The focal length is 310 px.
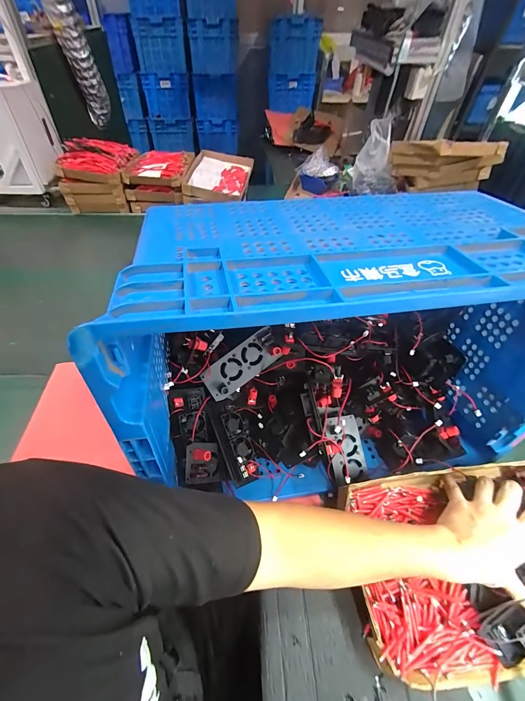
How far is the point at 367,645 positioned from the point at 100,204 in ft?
4.911

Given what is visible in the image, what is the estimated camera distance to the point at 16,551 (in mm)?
154

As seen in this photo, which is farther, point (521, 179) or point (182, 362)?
point (521, 179)

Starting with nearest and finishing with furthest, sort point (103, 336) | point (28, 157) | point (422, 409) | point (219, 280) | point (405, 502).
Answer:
point (103, 336) → point (219, 280) → point (405, 502) → point (422, 409) → point (28, 157)

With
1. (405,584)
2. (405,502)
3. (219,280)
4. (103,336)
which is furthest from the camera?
(405,502)

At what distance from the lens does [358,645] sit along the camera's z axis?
0.399m

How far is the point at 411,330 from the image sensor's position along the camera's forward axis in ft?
1.843

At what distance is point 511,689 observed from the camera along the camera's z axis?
40.9 centimetres

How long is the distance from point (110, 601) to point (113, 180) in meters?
1.354

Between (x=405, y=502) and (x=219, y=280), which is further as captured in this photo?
(x=405, y=502)

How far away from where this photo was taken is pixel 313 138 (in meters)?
1.717

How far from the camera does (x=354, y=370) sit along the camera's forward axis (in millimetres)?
569

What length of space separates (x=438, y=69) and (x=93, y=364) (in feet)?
5.190

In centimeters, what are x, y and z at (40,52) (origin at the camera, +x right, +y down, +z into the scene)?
(-94.0, -125.2, 128.9)

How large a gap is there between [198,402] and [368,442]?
0.333m

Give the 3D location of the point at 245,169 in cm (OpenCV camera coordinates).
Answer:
(-7.8, -76.1, 133.2)

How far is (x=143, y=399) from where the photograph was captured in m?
0.319

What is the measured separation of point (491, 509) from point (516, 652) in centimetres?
18.1

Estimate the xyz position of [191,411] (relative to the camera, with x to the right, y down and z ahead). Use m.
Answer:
(-0.111, 0.094, 0.462)

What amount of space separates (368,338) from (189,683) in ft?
1.842

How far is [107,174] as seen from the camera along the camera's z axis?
1160 millimetres

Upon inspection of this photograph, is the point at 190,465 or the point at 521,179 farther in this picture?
the point at 521,179

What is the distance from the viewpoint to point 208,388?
1.576ft
